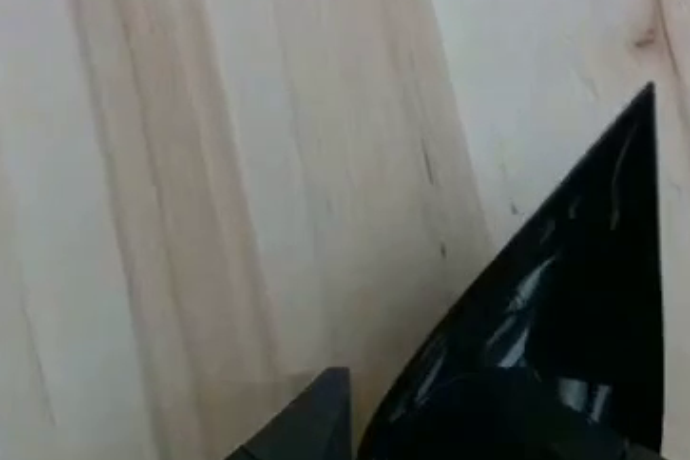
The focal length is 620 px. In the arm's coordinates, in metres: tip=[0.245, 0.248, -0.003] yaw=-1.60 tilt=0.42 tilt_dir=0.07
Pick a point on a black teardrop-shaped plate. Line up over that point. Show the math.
Black teardrop-shaped plate: at (555, 318)
Spot straight below the gripper: (428, 402)
Error right in the image ≈ 0.022 m
Error up in the image ≈ 0.015 m
Image right, in the arm's axes = (cos(yaw), sin(yaw)) = (cos(-1.60), sin(-1.60)) = (-0.029, -1.000)
Image up, in the arm's axes = (-sin(yaw), cos(yaw)) = (1.000, -0.029)
Move = error right · image right + error up · image up = 0.022 · (-0.029, -1.000) + 0.015 · (1.000, -0.029) = (0.014, -0.022) m
Target = tip + move = (0.245, 0.248) + (0.014, -0.022) = (0.259, 0.226) m
Length of the move = √(0.014² + (-0.022)²) = 0.026 m
Already lined up (within 0.02 m)? 0.026 ≥ 0.02, so no
